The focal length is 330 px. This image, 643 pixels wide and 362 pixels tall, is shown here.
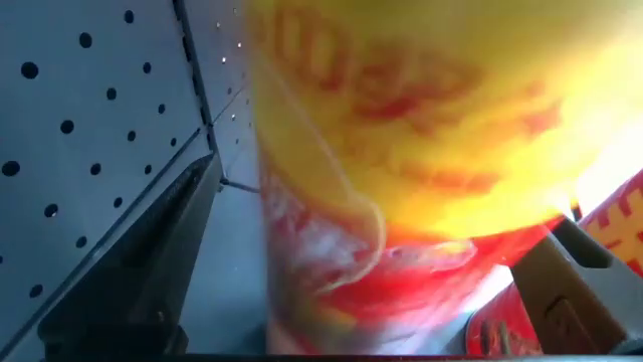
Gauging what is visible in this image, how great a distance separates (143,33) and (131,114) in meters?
0.040

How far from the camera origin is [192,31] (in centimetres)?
20.2

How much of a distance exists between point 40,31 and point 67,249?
9.0 cm

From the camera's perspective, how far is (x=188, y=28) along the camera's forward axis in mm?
197

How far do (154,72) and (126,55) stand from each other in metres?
0.021

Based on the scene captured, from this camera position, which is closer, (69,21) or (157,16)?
(69,21)

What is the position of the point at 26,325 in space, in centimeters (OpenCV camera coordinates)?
(-12.3, 5.8, 13.7)

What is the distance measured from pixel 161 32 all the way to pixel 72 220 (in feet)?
0.343

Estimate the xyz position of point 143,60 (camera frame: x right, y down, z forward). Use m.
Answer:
(-0.092, -0.063, 0.169)

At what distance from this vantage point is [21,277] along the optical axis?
129mm

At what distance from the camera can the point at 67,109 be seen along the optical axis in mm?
134

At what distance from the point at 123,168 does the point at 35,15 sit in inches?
2.96

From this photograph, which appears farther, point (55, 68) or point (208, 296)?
point (208, 296)

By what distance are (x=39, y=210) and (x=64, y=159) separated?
0.073ft

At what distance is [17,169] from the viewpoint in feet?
0.394

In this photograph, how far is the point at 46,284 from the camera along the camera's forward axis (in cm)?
14.1

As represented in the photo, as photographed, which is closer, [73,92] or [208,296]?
[73,92]

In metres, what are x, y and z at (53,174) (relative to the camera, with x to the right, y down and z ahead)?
(-0.109, -0.004, 0.134)

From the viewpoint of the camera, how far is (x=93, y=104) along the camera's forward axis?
0.146 m

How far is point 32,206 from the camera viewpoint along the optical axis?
12.8 cm

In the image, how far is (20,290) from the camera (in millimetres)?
130
